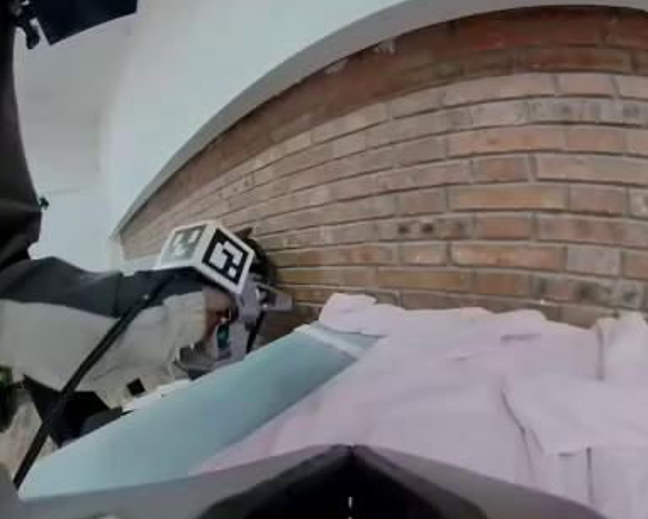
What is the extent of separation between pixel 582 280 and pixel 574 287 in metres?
0.022

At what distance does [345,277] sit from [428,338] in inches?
14.06

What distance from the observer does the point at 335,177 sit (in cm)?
71.6

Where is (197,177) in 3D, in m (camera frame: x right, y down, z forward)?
(-0.622, -0.421, 1.239)

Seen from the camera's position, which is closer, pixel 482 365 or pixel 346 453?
pixel 346 453

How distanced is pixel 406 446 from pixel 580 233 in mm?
502

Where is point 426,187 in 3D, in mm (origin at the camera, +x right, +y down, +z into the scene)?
(226, -169, 555)

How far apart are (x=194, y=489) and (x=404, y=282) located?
0.611 m

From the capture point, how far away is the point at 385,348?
0.390 m

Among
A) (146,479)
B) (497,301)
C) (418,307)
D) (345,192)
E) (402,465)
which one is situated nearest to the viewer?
(402,465)

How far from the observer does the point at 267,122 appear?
2.840ft

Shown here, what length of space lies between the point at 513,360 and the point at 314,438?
1.009 ft

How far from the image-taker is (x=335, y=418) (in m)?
0.237

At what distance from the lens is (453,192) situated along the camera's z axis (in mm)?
518

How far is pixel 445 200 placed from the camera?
532 millimetres

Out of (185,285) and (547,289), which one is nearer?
(185,285)

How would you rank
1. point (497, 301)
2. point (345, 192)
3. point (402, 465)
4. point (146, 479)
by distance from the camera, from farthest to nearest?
point (345, 192), point (497, 301), point (146, 479), point (402, 465)

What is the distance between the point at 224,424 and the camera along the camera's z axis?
27.6cm

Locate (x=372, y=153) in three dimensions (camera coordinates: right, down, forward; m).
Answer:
(0.115, -0.268, 0.633)

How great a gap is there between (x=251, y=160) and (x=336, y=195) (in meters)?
0.417

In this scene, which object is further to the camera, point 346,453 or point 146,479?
point 146,479

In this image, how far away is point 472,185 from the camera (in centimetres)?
49.1

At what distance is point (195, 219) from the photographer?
1301 millimetres
